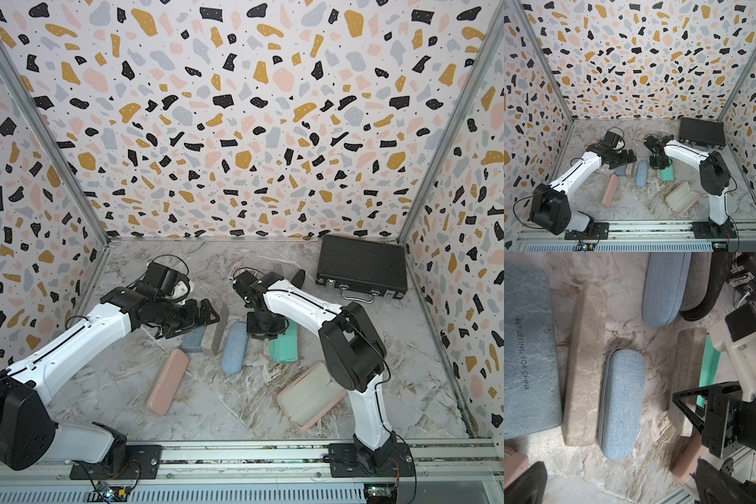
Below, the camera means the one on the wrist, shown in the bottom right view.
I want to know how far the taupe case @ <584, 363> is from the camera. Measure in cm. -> Close to 15.1 centimetres.
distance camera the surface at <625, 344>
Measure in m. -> Its depth is about 0.252 metres.
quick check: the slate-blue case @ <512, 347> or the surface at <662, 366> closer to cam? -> The slate-blue case @ <512, 347> is closer to the camera.
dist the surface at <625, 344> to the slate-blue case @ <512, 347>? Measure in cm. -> My estimate is 15.6 centimetres.
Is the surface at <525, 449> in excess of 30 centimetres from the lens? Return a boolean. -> False
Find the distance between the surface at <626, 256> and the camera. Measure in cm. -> Maybe 23.5 centimetres.
